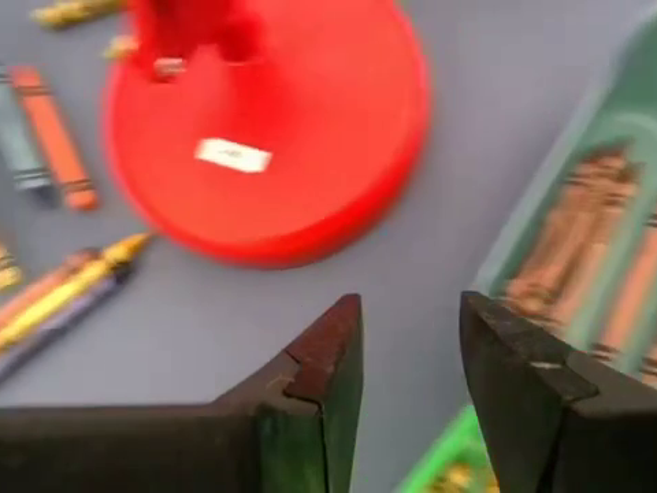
3D distance between the surface at <85, 85> and the surface at <557, 191>	0.24 m
distance to the surface at <43, 308> minus distance to the surface at <557, 191>	0.03 m
camera depth of the surface at <85, 85>	0.24 m
the surface at <226, 289> distance to camera	0.21 m
